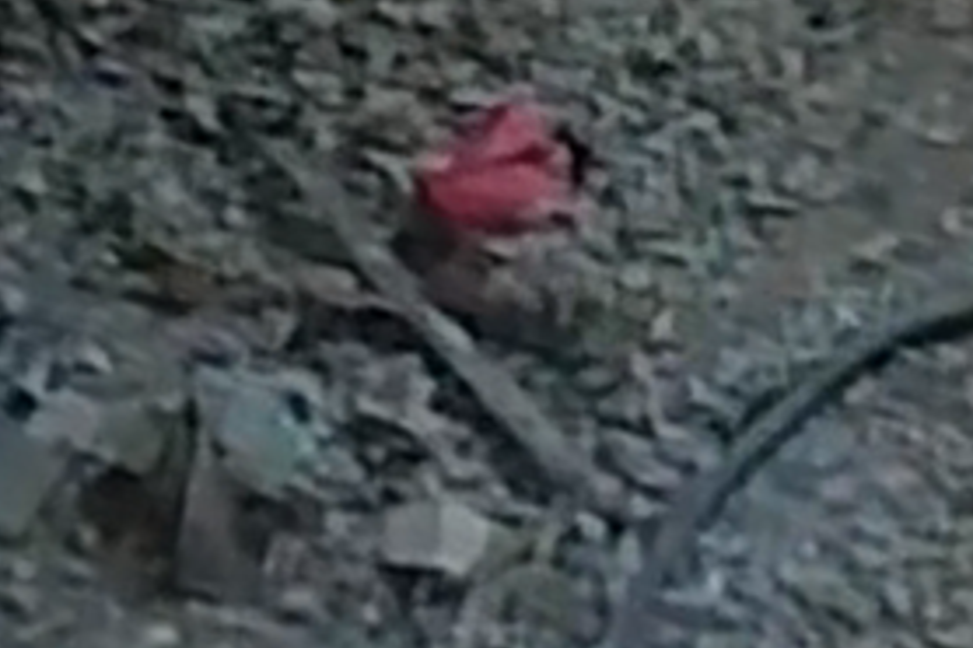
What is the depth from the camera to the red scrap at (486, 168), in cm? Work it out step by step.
Opposite edges: (414, 170), (579, 170)
Actual size across the view ≈ 4.0 cm
Size in the image = 579 − 414 = 165 px
Focal length ≈ 2610 px
Depth = focal length × actual size / size in the image = 2610 × 4.0 / 165 = 63.3 cm
